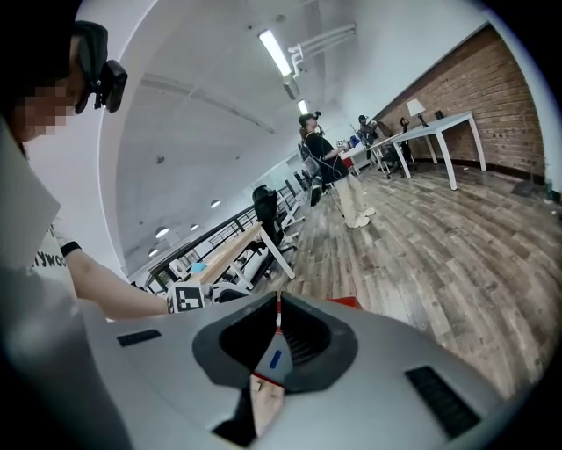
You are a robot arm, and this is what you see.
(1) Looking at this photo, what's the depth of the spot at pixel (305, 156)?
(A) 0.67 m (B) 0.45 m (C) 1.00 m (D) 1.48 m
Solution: (D) 1.48 m
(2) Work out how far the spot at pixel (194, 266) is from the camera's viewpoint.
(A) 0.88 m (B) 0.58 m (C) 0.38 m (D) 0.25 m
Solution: (A) 0.88 m
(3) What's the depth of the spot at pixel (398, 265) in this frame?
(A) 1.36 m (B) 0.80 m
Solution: (B) 0.80 m
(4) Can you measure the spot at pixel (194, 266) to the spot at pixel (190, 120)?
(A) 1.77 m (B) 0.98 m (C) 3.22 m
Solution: (C) 3.22 m
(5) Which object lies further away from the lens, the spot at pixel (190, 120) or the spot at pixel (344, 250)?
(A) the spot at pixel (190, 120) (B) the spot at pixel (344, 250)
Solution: (A) the spot at pixel (190, 120)
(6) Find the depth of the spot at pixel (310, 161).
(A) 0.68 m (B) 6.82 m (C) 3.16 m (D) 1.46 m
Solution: (D) 1.46 m
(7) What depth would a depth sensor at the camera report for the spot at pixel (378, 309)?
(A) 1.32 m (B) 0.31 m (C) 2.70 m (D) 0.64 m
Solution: (D) 0.64 m
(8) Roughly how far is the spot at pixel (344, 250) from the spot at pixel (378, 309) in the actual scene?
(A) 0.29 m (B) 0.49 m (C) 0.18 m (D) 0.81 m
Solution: (D) 0.81 m
